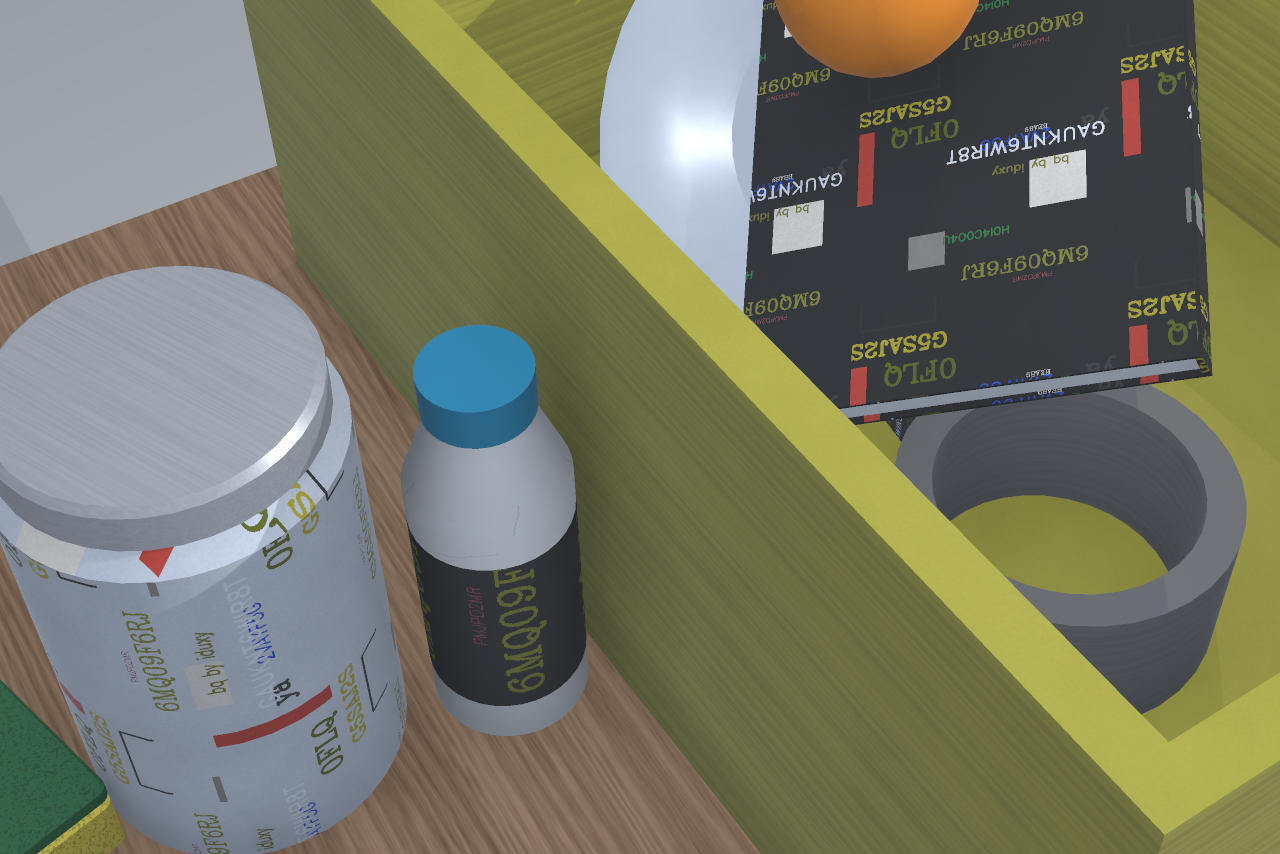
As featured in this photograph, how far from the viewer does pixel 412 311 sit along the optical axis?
1.969 feet

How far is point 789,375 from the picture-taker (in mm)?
418

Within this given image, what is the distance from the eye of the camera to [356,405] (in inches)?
25.57

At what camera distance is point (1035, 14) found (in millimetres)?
560

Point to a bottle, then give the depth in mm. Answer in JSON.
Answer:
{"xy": [494, 536], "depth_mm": 495}

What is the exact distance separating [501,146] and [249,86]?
6.054 ft

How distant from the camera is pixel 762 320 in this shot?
559 mm

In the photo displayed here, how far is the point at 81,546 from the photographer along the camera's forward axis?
1.453ft

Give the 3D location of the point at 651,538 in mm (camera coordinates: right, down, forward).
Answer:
(3, 28, 502)

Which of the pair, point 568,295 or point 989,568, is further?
point 568,295

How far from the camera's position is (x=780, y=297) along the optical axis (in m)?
0.559

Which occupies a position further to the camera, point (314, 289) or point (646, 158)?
point (314, 289)

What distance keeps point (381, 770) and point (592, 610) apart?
3.01 inches

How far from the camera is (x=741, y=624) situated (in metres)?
0.473

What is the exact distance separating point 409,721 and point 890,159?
0.211m

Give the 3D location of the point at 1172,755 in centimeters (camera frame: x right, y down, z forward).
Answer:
(9.5, 5.9, 35.2)

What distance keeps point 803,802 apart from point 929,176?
0.180 meters

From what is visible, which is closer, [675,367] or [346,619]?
[675,367]
